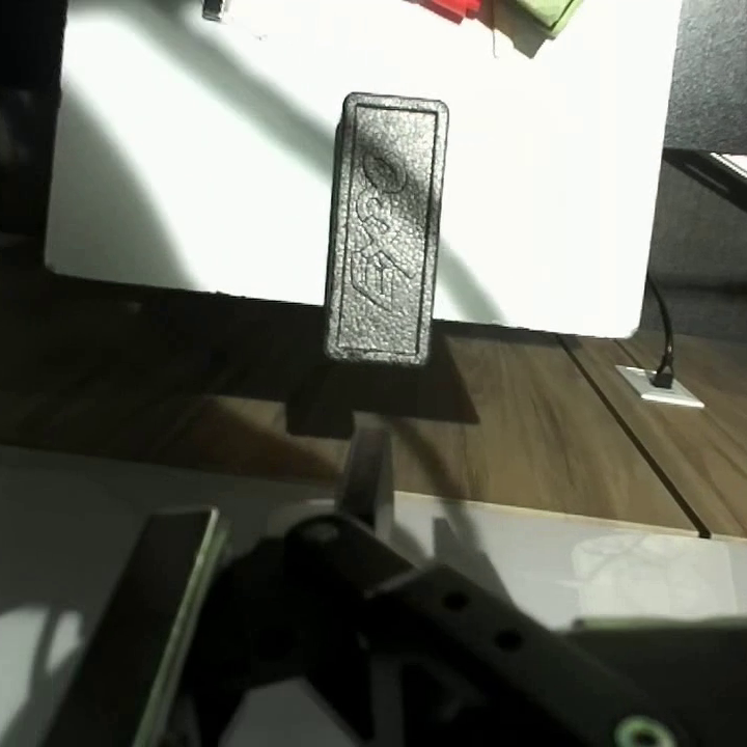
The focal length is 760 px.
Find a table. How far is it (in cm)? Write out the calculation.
Pixel: (554, 209)
Opposite edges: (62, 111), (659, 170)
Size in the image = sqrt((659 - 62)^2 + (170 - 111)^2) = 600 px
True size: about 29.9 cm
Depth = focal length * true size / size in the image = 760 * 29.9 / 600 = 37.9 cm
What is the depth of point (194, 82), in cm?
37.8
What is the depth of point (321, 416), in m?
0.71
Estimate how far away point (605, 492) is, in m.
0.66
